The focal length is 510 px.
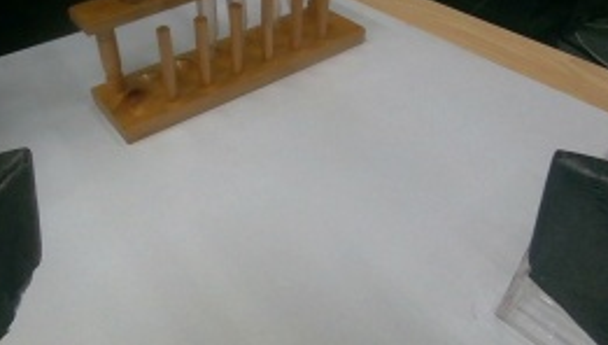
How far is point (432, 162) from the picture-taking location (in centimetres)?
35.6

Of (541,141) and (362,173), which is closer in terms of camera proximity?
(362,173)

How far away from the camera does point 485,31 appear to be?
1.753ft

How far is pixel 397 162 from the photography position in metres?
0.355

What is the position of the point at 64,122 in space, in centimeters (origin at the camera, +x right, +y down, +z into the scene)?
(-18.8, -3.9, 37.4)

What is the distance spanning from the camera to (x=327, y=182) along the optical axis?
33.9 centimetres

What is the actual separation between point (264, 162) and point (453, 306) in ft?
0.482

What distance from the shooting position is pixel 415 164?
0.355 metres

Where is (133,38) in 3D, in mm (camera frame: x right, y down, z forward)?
(-166, -131, 471)

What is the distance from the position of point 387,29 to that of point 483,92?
0.120 m

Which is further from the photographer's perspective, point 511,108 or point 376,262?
point 511,108

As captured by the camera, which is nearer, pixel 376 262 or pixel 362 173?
pixel 376 262

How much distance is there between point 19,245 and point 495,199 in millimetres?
302

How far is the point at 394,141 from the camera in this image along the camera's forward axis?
1.219ft

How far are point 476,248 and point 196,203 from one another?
0.166m

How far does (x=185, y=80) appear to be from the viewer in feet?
1.283

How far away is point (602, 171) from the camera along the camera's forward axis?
7.9 centimetres
